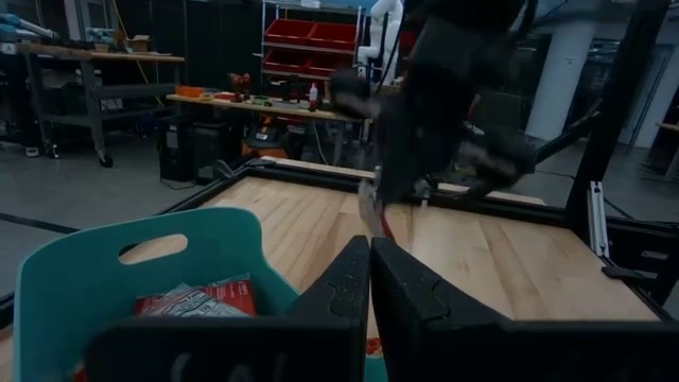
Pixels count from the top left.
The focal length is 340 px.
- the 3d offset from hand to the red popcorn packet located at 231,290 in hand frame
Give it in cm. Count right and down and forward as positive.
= -12.2, 15.4, 19.6
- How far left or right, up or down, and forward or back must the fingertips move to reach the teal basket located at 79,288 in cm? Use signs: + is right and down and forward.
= -23.2, 11.7, 14.5
